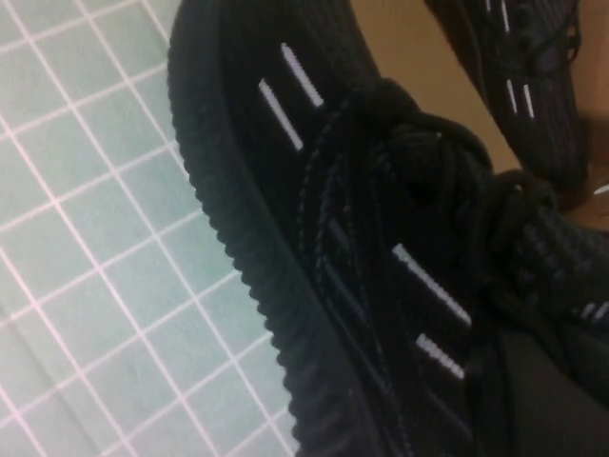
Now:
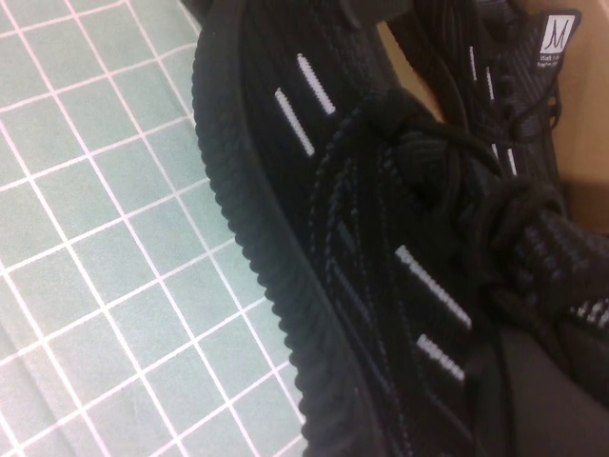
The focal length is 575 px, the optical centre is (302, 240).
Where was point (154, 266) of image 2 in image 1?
[149, 222]
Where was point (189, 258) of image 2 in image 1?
[186, 213]
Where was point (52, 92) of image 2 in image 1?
[28, 38]
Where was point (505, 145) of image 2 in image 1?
[521, 80]
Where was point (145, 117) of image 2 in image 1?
[130, 62]
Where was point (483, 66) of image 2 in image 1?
out of view
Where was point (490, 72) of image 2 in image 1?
[505, 2]
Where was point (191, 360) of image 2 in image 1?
[193, 318]
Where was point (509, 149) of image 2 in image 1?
[525, 86]
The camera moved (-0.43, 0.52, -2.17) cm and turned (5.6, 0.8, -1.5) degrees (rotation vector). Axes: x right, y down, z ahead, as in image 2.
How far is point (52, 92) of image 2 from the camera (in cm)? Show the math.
In image 1: (28, 38)
Lens distortion: small
Corrected for the turn = (28, 38) rotated by (-5.6, -0.8, 1.5) degrees = (31, 91)
Shift in x = 31 - 52 = -21 px
Pixels from centre = 31 - 302 = -271 px
Depth = (focal length * move right - pixels from centre * move ahead) / shift = (575 * (-0.43) - (-271) * (-2.17)) / (-21) = (-247.25 - 588.07) / (-21) = -835.32 / (-21) = 39.8 cm
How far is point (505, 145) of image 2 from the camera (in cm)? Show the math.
In image 1: (521, 80)
Lens distortion: small
Corrected for the turn = (521, 80) rotated by (-5.6, -0.8, 1.5) degrees = (511, 145)
Shift in x = 511 - 505 = 6 px, too small to triangulate
Depth ~ 47.3 cm
